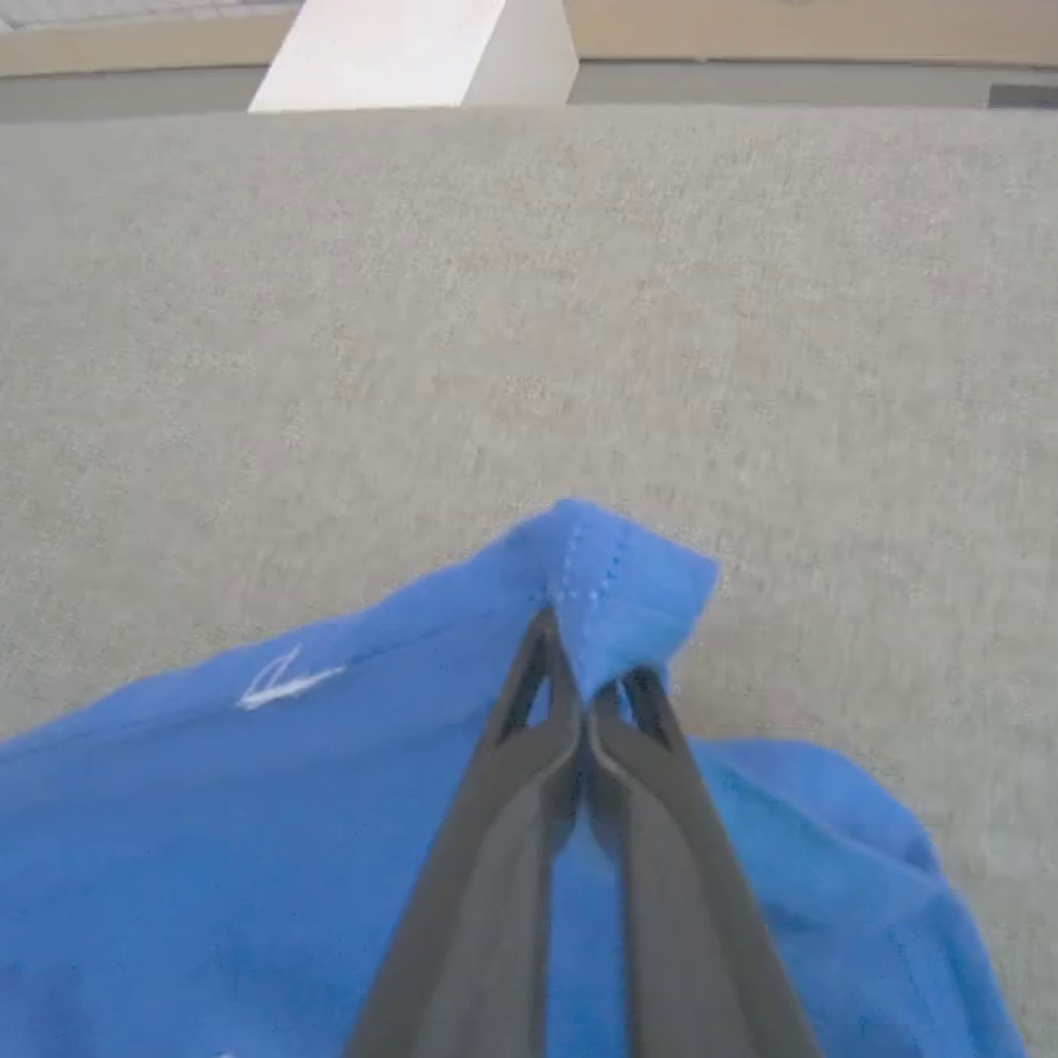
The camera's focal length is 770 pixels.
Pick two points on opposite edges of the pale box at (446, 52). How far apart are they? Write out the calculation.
Real size ≈ 28.8 cm
Opposite edges: (275, 57), (575, 49)
Size in pixels = √((575 - 275)² + (57 - 49)²) = 300 px
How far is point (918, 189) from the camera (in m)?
0.240
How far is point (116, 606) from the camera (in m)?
0.248
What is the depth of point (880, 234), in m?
0.235
